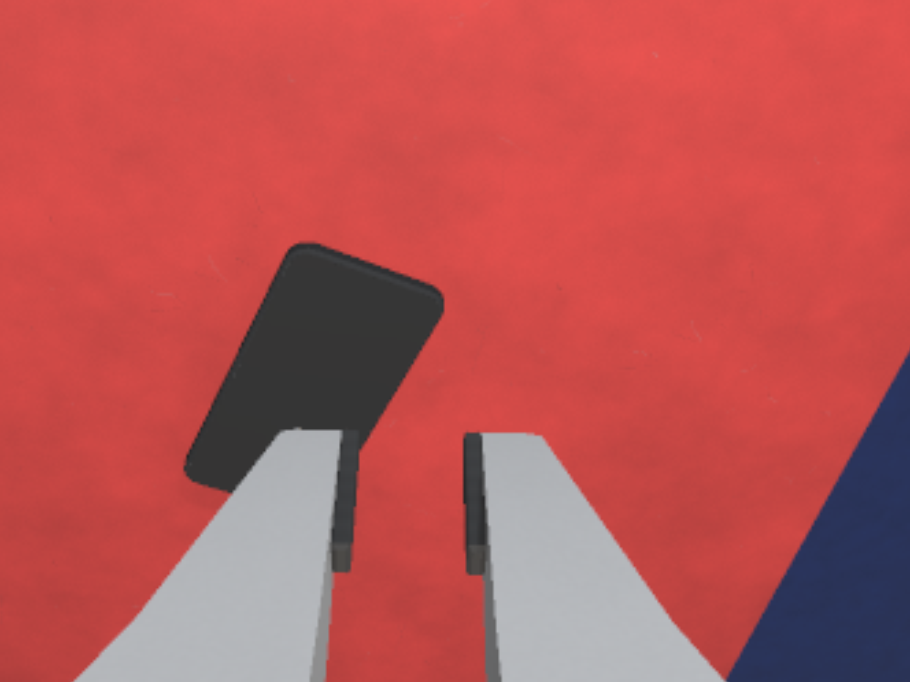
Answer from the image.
Q1. gripper to the phone seen at (313, 360): go left or go right? Reply in plain English.
A1. It's left for the phone seen at (313, 360).

Q2. lateral offset of pixel (686, 86) from the gripper fingers? Reply in plain English.
A2. I'd say 100 mm right.

Q3. How much farther forward along the gripper's pointing direction is the phone seen at (313, 360) than the fingertips? Reply in plain English.
A3. 290 mm.

